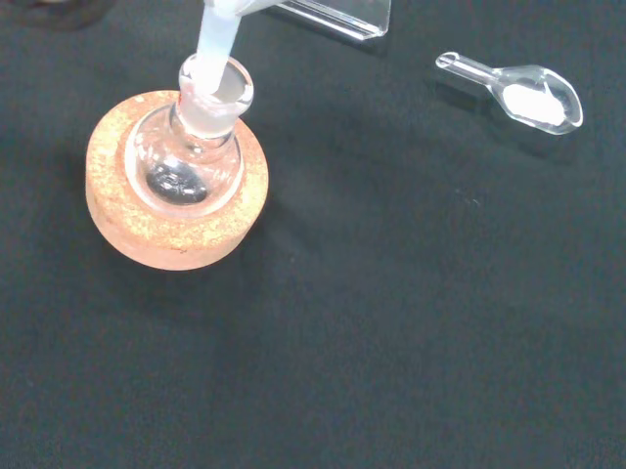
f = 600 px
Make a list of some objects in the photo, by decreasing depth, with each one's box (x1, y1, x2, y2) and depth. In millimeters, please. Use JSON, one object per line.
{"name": "glass weighing funnel", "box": [436, 52, 583, 135], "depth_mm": 393}
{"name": "clear glass flask", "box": [125, 55, 253, 218], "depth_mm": 248}
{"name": "round cork ring", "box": [86, 91, 269, 271], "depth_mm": 248}

